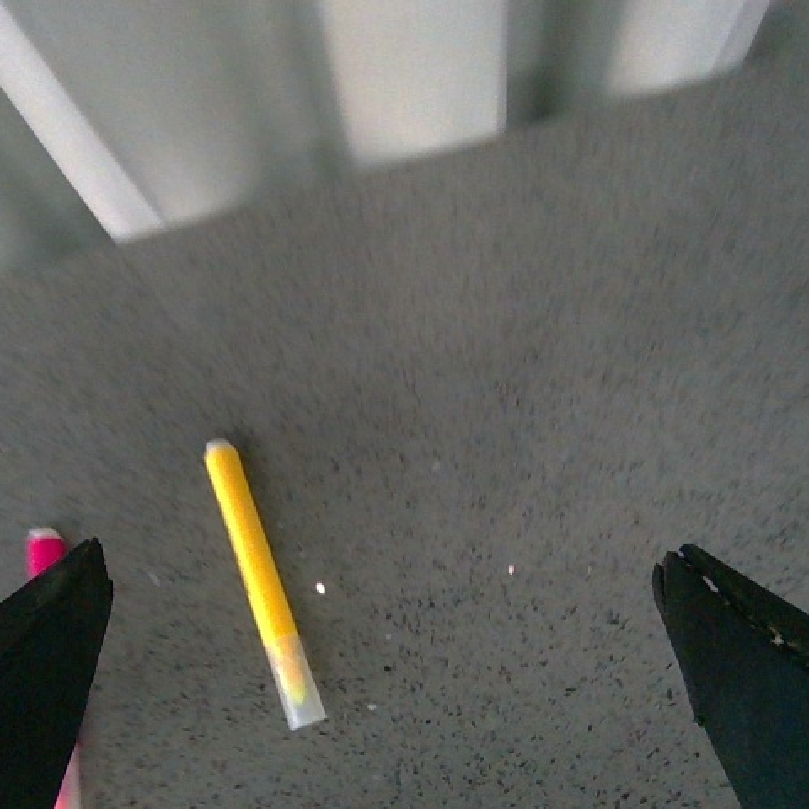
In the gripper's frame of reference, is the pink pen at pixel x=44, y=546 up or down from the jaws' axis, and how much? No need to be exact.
You'd move 15 cm down.
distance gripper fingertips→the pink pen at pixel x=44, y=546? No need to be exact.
27 cm in a straight line.
